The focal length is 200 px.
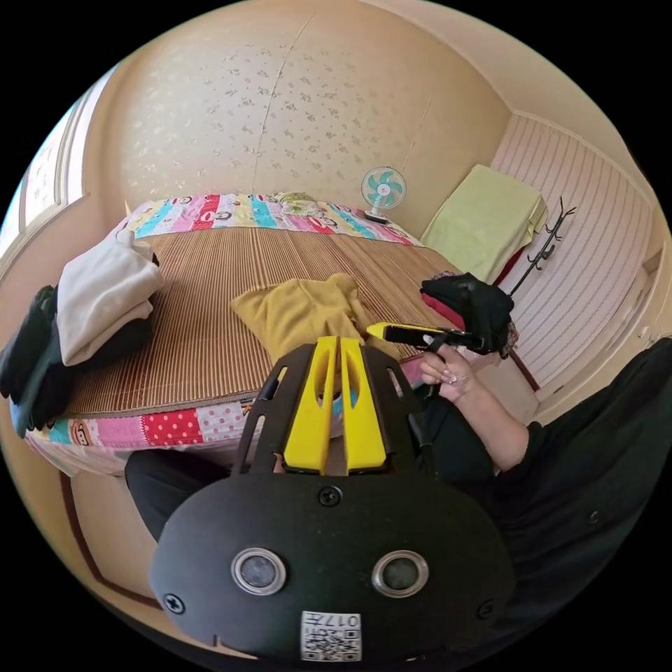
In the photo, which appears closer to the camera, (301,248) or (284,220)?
(301,248)

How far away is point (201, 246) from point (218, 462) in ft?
2.572

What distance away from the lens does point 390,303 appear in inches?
28.01

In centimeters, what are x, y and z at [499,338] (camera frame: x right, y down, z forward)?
(68.3, -1.7, 67.3)

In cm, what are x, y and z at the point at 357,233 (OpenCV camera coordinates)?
(12.9, -73.5, 121.5)

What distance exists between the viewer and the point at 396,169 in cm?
149.8

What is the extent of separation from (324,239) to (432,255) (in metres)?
0.899

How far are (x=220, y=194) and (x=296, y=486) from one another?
195.0 cm

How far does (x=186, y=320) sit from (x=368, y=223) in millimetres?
1549

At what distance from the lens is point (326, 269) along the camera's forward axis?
75.9cm

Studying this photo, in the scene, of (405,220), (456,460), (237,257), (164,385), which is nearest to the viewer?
(164,385)

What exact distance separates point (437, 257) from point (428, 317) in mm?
905

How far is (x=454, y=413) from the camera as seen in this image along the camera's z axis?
1.549 ft

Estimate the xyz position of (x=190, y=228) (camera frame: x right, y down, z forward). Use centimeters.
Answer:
(-75.2, -57.8, 73.4)

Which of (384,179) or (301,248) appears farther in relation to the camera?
(384,179)

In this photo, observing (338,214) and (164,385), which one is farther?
(338,214)

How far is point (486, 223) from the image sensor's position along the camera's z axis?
1.634 m

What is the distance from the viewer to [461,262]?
1.976 meters

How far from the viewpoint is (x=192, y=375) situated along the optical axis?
0.330m

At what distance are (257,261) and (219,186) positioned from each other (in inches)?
50.13

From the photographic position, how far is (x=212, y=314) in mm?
447

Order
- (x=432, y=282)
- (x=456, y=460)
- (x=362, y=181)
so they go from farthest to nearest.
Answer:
1. (x=362, y=181)
2. (x=432, y=282)
3. (x=456, y=460)

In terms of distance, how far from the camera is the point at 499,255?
162.6cm
